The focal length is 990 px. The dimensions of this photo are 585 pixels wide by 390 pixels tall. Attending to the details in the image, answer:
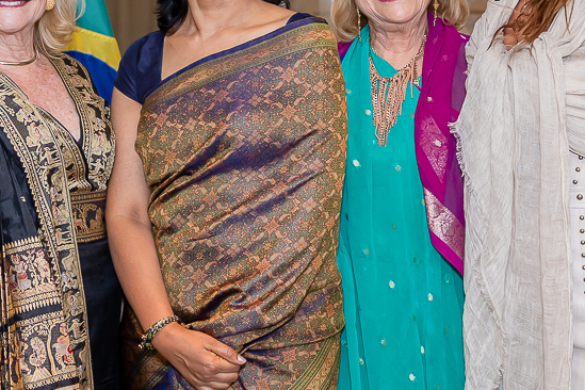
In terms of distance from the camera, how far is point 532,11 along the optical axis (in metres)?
1.77

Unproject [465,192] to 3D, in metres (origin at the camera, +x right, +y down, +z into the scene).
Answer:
(0.32, -0.01, 1.87)

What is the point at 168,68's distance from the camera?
6.51 ft

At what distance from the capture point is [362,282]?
1978mm

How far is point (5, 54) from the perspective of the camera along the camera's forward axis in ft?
5.89

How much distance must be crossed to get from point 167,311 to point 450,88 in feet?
2.25

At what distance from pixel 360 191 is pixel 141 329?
508mm

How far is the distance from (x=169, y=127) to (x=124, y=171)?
13cm

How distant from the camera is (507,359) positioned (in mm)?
1828

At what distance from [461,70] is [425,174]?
0.22 m

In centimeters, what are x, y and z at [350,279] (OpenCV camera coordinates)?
(11, 17, 200)

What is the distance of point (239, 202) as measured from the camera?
1.86m

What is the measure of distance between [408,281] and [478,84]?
15.8 inches

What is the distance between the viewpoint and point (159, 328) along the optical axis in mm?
1854

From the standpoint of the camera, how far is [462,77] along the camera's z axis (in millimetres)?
1941

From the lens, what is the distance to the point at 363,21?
2043 millimetres

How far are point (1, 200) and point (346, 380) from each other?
31.0 inches

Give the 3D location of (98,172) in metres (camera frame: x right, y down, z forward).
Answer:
(-0.36, -0.04, 1.84)
